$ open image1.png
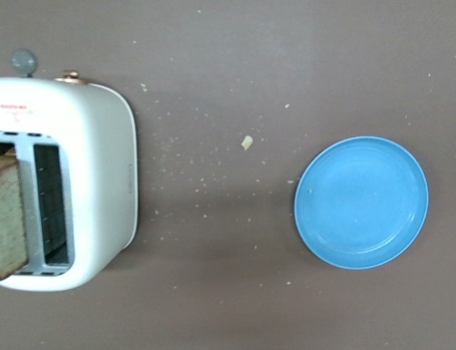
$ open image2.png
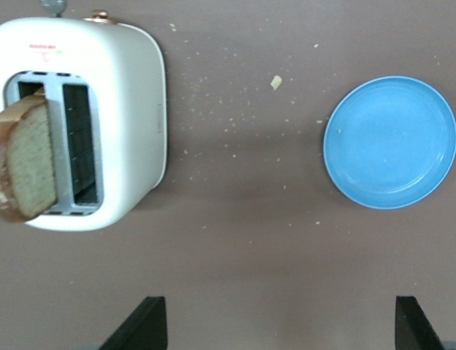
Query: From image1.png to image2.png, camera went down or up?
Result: down
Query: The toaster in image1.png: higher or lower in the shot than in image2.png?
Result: lower
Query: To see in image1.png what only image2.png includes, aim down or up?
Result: down
